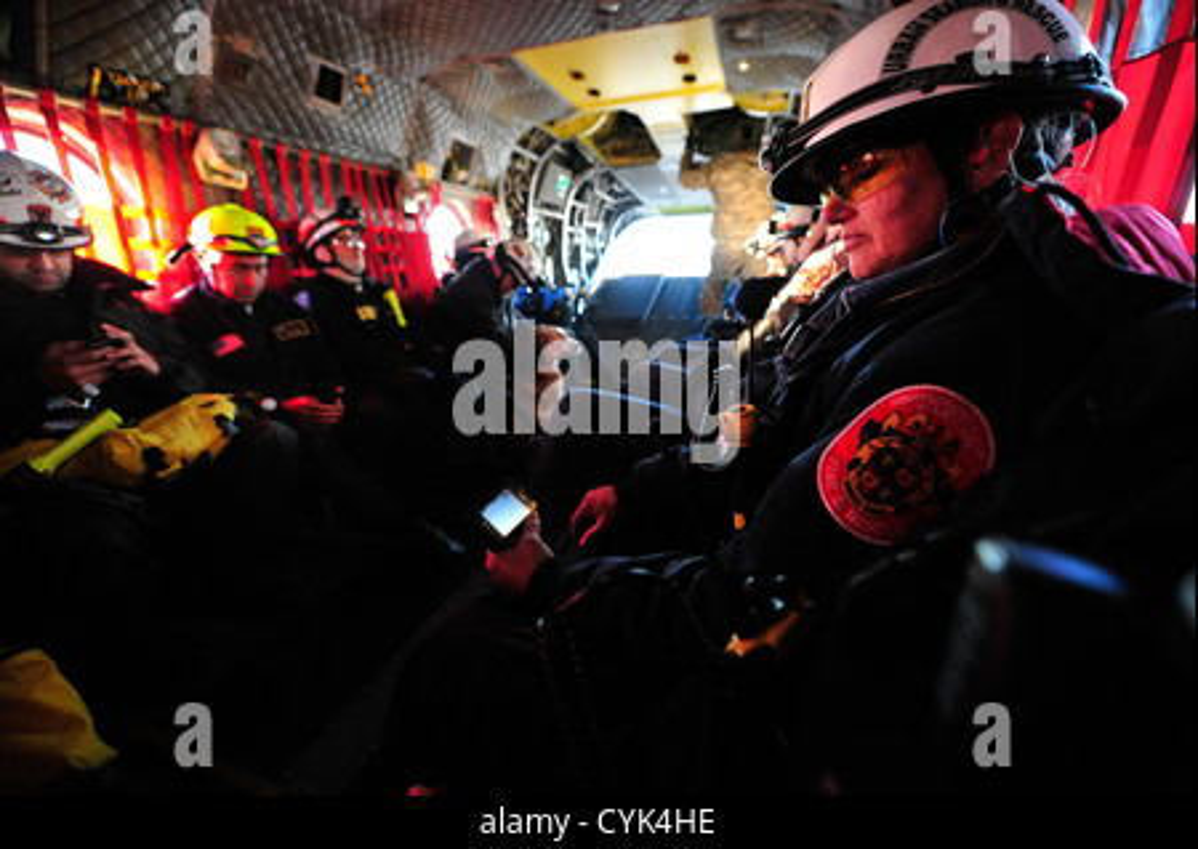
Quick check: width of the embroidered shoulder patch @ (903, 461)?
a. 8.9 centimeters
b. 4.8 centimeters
a.
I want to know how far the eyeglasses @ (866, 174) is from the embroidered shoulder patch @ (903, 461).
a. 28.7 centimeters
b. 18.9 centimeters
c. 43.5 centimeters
a.
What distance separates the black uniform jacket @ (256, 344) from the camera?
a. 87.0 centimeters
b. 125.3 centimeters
b.
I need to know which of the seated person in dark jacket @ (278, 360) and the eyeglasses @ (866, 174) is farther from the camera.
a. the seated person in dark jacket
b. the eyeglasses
a.
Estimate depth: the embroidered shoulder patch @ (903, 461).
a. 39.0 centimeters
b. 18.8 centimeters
a.
